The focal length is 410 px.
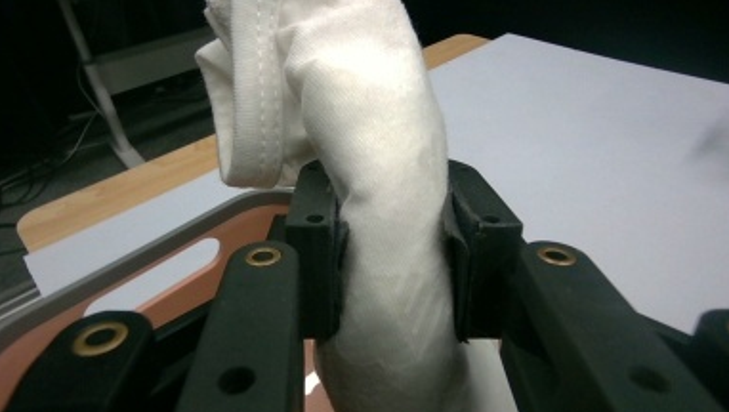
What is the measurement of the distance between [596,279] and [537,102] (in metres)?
0.56

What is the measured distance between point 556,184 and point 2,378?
450 mm

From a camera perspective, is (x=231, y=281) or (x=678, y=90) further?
(x=678, y=90)

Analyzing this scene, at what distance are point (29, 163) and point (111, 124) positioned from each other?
434mm

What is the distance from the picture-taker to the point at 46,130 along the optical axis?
1449 mm

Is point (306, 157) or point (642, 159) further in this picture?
point (642, 159)

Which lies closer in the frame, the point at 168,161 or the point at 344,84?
the point at 344,84

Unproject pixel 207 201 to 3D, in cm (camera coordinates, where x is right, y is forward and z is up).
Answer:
(-15.3, 39.8, 0.5)

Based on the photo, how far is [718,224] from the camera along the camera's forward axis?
14.87 inches

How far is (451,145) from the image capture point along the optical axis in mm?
481

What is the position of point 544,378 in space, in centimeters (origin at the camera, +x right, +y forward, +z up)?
(3.1, 7.1, -3.0)

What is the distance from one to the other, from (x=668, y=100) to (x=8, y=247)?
1795 millimetres

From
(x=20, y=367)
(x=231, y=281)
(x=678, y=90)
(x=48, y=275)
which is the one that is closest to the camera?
(x=231, y=281)

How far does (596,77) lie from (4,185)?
2.00 meters

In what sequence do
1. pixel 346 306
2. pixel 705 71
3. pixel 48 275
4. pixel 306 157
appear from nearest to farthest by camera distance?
pixel 346 306 → pixel 306 157 → pixel 48 275 → pixel 705 71

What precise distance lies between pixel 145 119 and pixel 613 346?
2222mm

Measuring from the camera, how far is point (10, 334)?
198mm

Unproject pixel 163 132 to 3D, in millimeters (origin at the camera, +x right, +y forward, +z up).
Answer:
(-919, 1859, 335)

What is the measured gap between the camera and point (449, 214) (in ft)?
0.31

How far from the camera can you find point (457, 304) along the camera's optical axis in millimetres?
90

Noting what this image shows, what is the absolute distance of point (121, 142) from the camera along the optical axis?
5.497 feet

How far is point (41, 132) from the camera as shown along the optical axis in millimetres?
1454

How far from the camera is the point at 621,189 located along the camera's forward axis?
1.368ft
